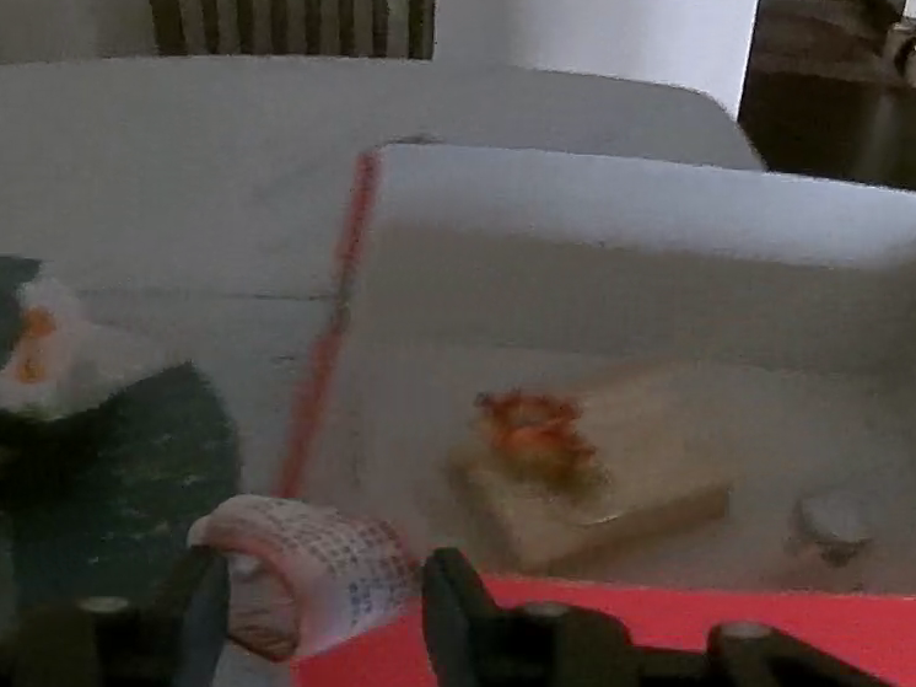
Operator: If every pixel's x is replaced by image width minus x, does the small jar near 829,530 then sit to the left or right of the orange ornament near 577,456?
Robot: left
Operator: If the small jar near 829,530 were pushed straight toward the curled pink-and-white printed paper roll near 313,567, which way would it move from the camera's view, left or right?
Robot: left
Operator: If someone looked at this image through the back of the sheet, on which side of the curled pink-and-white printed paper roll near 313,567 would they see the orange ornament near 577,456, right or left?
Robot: left
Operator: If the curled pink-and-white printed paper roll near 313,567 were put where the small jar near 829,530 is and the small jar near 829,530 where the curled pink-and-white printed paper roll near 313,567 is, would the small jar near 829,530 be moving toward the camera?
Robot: yes
